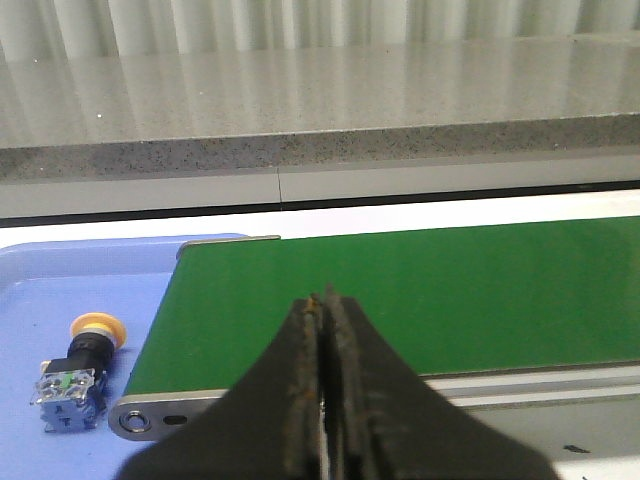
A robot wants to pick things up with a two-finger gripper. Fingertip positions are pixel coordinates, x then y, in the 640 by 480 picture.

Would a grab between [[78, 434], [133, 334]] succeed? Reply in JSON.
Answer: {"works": true}

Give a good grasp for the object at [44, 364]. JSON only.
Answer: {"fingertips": [[58, 435], [131, 335]]}

